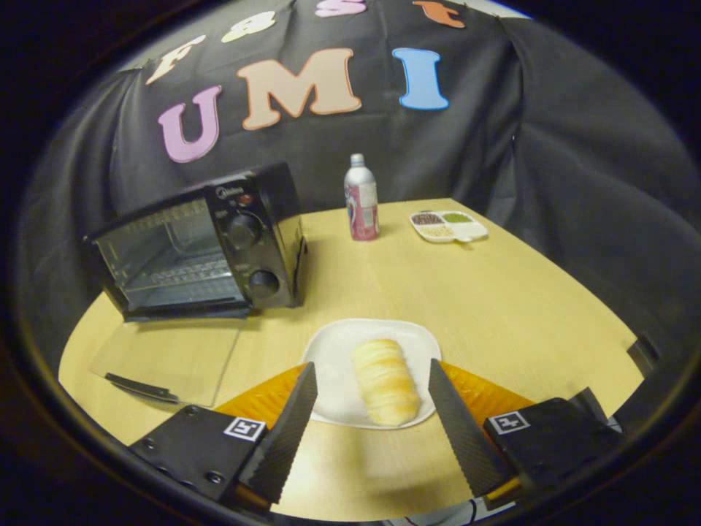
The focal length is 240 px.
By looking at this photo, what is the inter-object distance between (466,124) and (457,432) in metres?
0.818

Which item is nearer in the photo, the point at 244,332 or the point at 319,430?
the point at 319,430

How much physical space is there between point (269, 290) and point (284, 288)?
23 mm

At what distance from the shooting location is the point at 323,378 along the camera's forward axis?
8.62 inches

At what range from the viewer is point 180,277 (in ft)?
1.175

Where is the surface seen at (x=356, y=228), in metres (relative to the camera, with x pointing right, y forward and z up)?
(0.012, 0.490, 0.082)

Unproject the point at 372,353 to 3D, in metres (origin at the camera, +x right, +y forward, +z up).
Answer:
(0.019, 0.207, -0.096)

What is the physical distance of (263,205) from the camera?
0.758ft

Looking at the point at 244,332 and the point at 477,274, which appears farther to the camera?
the point at 477,274

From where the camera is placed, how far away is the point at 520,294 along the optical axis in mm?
288

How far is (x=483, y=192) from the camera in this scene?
0.709 metres

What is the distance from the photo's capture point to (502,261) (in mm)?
364

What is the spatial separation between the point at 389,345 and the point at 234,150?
0.747 meters

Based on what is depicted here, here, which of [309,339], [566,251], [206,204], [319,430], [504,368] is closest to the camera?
[319,430]

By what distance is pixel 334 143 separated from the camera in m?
0.614

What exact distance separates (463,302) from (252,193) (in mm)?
301

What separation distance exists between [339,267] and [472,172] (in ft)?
1.952

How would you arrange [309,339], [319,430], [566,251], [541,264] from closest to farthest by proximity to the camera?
[319,430] → [309,339] → [541,264] → [566,251]

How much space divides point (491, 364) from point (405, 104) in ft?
2.432

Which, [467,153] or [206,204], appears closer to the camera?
[206,204]

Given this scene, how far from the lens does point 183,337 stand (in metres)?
0.282

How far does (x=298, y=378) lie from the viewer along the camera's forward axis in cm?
11.9

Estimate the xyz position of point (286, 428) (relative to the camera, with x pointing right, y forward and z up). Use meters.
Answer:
(-0.029, 0.074, -0.078)
